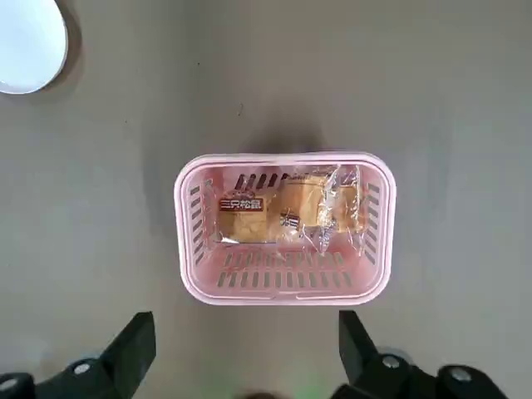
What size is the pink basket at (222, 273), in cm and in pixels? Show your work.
Real size ≈ 27.8 cm
Edges: (177, 229), (392, 229)
Apparent size = 392 - 177 = 215 px
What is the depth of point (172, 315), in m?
0.613
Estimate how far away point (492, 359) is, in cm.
60.0
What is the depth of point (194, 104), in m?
0.526
